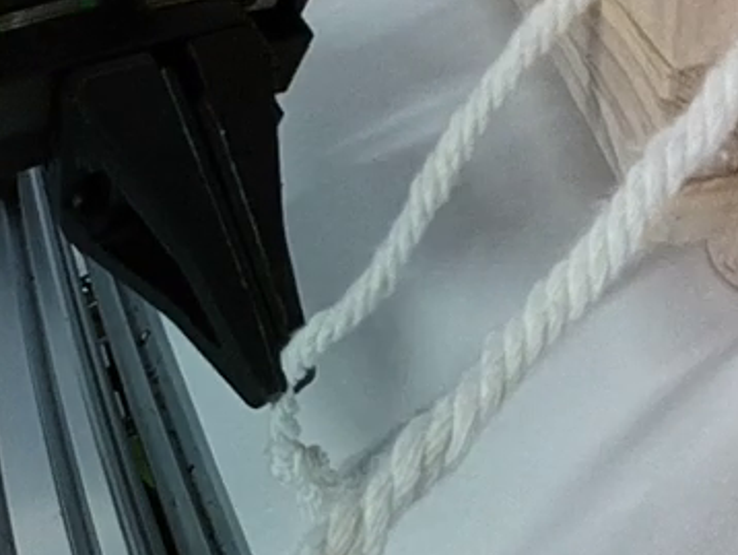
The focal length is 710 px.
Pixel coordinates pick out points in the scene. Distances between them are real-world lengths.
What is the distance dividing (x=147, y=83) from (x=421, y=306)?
0.124m

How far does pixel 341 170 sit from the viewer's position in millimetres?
281

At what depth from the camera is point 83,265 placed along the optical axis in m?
0.275

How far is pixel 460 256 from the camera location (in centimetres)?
24.1

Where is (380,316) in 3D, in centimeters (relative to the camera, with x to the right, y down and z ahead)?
(0.4, 1.3, 23.3)

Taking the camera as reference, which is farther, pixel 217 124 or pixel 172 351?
pixel 172 351

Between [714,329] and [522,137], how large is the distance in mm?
108

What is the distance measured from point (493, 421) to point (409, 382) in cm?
3.0

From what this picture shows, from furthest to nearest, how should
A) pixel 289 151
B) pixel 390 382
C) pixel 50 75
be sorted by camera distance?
1. pixel 289 151
2. pixel 390 382
3. pixel 50 75

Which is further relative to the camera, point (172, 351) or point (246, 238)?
point (172, 351)

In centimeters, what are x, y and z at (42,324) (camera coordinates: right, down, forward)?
(-12.8, 1.7, 25.7)

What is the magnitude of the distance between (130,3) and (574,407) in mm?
157

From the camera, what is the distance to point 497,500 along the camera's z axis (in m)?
0.186

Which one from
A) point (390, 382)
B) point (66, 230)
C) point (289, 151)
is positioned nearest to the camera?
point (66, 230)

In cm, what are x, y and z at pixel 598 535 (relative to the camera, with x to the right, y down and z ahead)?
(6.3, 6.6, 17.3)

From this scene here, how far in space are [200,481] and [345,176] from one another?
13.1cm

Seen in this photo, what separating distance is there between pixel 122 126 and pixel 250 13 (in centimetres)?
5.6

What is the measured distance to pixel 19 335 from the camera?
252mm

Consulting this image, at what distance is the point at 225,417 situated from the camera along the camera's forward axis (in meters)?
0.220

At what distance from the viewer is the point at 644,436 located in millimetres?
188

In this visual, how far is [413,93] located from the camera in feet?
0.991

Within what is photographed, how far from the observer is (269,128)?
150mm

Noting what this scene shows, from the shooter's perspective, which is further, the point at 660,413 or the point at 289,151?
the point at 289,151
